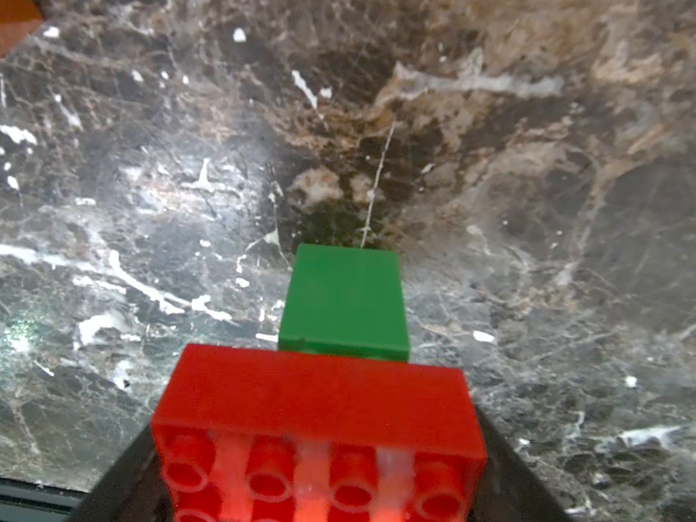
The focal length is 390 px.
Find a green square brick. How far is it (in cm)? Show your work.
Location: (343, 311)
Endpoints: (287, 296), (404, 307)
Apparent size = √((404 - 287)² + (307 - 296)²) = 118 px
Physical size ≈ 3.1 cm
Distance = focal length × physical size / apparent size = 390 × 3.1 / 118 = 10.2 cm
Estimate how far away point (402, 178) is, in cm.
11.3
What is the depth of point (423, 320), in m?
0.136
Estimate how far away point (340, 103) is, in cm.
10.5
